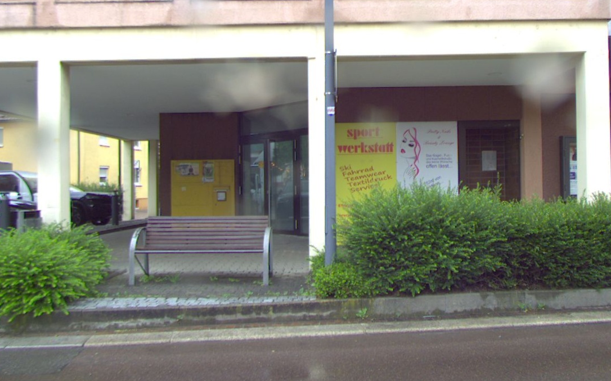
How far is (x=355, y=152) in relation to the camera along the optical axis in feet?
35.4

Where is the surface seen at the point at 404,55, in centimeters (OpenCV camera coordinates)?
(147, -194, 823)

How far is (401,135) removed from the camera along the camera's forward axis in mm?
10736

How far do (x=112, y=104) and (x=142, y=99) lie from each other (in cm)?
116

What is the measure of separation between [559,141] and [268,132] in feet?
20.6

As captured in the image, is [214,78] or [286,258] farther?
[214,78]

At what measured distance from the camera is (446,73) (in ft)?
32.0

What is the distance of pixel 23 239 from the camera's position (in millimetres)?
6394

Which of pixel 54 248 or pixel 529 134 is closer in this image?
pixel 54 248

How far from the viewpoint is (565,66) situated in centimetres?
911

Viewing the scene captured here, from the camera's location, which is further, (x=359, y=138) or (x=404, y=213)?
(x=359, y=138)

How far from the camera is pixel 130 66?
900 cm

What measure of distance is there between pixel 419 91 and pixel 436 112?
49 centimetres

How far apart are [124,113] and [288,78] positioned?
6.47 metres

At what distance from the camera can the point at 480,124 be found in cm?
1074

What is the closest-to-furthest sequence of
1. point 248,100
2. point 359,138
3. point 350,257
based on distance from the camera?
point 350,257 < point 359,138 < point 248,100

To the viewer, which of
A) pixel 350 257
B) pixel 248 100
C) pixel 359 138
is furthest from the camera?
pixel 248 100

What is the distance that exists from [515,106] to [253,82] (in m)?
5.02

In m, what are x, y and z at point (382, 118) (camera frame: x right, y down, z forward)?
(1.50, -1.34, 10.73)

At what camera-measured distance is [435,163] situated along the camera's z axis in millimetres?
10713

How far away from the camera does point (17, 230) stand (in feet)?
21.1

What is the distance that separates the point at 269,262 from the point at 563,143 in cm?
612

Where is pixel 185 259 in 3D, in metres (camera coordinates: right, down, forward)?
(-1.91, 1.08, 9.07)
